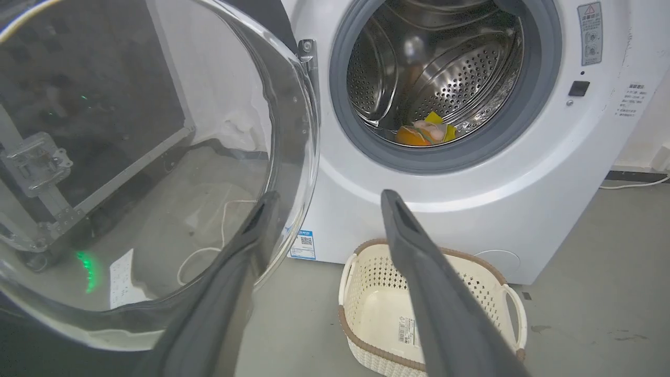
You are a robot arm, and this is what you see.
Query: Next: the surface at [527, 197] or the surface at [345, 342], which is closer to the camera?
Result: the surface at [527, 197]
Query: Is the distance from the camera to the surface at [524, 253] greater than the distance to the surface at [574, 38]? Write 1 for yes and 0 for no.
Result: 1
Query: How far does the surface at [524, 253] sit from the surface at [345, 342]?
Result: about 16.9 inches
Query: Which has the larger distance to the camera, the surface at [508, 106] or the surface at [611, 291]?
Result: the surface at [611, 291]
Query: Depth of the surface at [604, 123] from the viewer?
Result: about 14.3 inches
